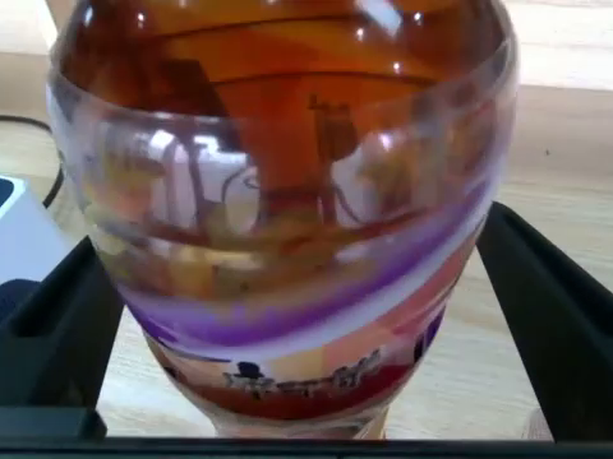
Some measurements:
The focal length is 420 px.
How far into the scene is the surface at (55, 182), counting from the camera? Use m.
approximately 0.302 metres
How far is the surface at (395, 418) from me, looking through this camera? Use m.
approximately 0.184 metres
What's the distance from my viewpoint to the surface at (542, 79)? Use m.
approximately 0.377 metres
